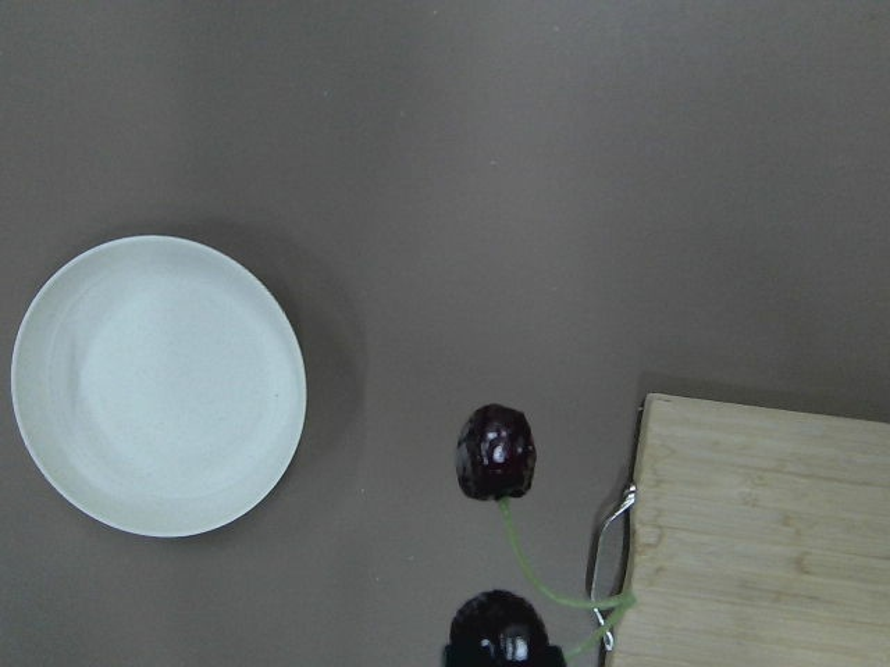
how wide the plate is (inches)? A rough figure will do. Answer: about 8 inches
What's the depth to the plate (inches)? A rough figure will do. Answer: about 17 inches
